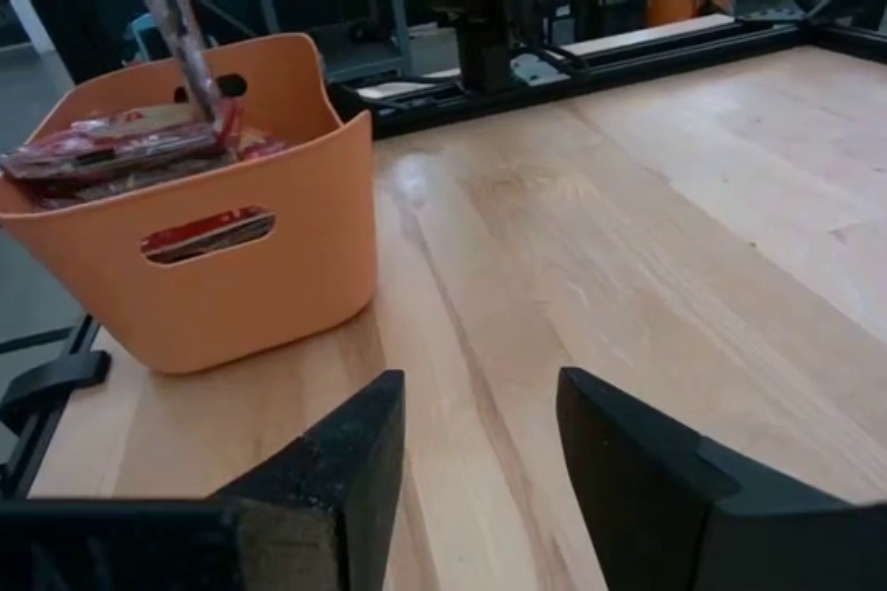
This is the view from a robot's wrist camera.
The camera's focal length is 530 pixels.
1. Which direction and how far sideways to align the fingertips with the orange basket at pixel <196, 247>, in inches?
4.8 in to the left
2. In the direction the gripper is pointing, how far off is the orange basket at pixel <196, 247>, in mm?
152 mm
